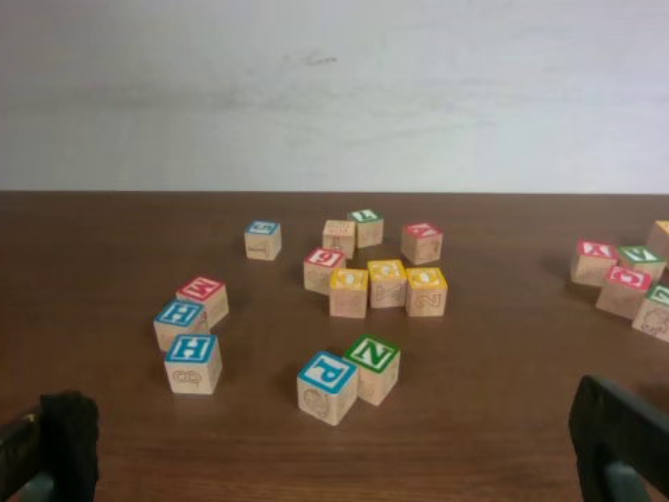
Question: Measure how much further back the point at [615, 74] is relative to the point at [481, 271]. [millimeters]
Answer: approx. 85 millimetres

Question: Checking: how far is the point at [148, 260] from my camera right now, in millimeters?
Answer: approx. 474 millimetres

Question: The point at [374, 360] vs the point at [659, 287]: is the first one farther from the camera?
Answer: no

